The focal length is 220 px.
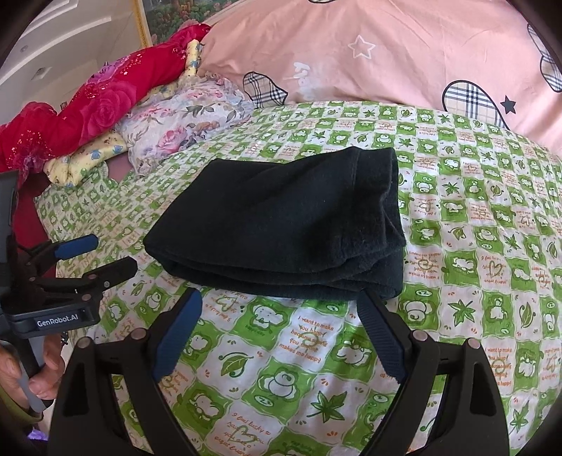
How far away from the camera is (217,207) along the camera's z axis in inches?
7.08

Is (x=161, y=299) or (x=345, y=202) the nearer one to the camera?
(x=345, y=202)

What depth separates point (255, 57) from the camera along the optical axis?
1.328 ft

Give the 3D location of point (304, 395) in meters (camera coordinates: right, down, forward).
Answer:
(0.016, 0.105, 0.109)

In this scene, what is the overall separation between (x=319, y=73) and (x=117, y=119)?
0.516m

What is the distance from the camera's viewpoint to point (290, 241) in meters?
0.147

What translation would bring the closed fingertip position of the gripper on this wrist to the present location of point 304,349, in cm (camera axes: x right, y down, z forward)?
(1.7, 4.5, 0.5)

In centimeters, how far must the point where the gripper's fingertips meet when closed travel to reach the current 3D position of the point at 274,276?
2.2

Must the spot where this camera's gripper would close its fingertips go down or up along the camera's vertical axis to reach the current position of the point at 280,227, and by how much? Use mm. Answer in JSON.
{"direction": "up", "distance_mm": 40}

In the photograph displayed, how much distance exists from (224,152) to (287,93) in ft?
0.708

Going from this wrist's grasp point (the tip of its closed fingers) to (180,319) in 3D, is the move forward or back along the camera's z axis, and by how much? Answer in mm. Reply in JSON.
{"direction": "back", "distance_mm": 47}

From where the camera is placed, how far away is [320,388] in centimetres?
11.1

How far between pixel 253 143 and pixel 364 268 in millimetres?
342

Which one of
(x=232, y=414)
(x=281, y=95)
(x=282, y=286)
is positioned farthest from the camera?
(x=281, y=95)

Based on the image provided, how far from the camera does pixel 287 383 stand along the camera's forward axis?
0.388 feet

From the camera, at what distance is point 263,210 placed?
0.525 ft

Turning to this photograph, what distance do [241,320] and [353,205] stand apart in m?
0.119

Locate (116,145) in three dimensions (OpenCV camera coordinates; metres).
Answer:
(-0.444, -0.239, 0.433)

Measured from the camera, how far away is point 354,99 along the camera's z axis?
0.366 metres

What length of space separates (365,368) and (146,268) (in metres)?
0.239

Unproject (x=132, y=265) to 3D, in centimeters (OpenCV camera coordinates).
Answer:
(-13.2, 3.0, 16.3)

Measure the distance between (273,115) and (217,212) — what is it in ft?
1.249

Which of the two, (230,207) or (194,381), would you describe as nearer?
(194,381)

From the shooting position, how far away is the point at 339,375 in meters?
0.115

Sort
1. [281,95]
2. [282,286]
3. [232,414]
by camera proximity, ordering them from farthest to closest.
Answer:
1. [281,95]
2. [282,286]
3. [232,414]

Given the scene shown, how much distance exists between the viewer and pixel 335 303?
15.6 cm

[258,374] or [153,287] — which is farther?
[153,287]
